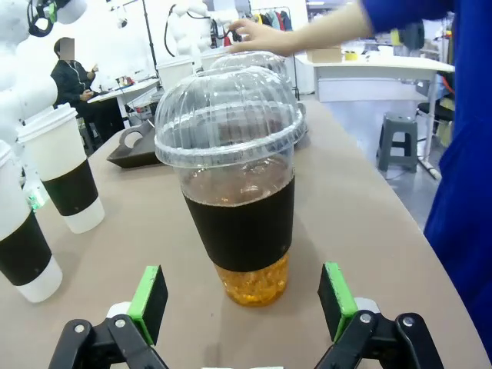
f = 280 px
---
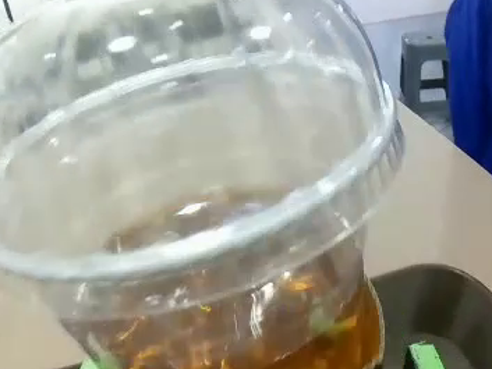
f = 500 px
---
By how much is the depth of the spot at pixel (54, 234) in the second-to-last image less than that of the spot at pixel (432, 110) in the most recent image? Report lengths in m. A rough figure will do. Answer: 2.0 meters
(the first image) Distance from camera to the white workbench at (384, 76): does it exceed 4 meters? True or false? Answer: false
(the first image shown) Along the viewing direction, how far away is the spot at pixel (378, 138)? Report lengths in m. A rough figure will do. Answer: 2.6 meters
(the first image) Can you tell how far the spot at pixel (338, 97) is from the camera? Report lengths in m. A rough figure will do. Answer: 4.0 meters
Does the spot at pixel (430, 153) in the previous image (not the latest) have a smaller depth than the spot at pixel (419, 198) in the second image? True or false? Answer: false
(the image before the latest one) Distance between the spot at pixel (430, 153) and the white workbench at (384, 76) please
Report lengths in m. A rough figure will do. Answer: 1.1 meters
